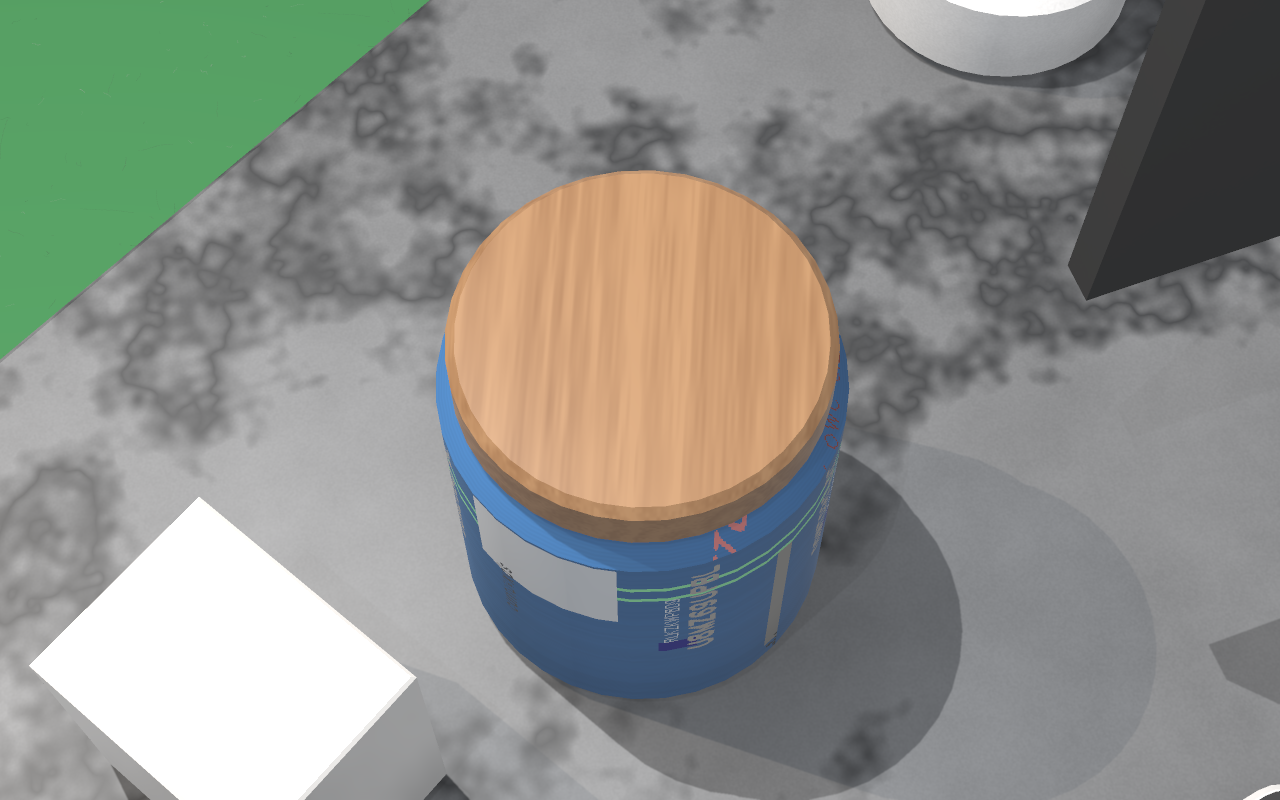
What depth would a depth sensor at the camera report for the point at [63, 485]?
It's roughly 51.5 centimetres from the lens.

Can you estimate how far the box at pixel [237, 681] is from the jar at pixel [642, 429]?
About 9.7 centimetres, straight-line.

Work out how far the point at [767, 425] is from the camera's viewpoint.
Maybe 40.3 centimetres.

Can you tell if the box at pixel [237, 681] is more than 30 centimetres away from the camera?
yep

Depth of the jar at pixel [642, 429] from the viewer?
40.2 centimetres, roughly.

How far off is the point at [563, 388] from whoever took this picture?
The camera is 40.6 centimetres from the point at [563, 388].

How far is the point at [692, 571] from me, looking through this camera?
Approximately 41.4 centimetres.

